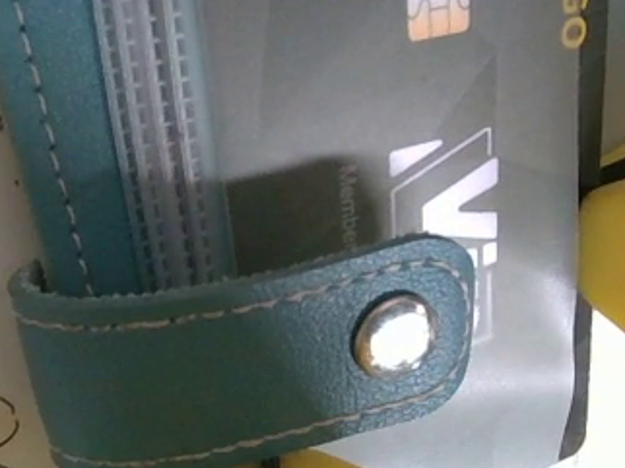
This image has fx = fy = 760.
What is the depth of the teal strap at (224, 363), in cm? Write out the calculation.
Physical size ≈ 4.7 cm
Endpoints: (31, 379), (468, 345)
Size in the image = √((468 - 31)² + (379 - 345)²) = 438 px
Depth = focal length × physical size / size in the image = 760 × 4.7 / 438 = 8.2 cm
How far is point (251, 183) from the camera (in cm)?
8.0
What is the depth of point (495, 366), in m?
0.104
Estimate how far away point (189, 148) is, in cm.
7.6
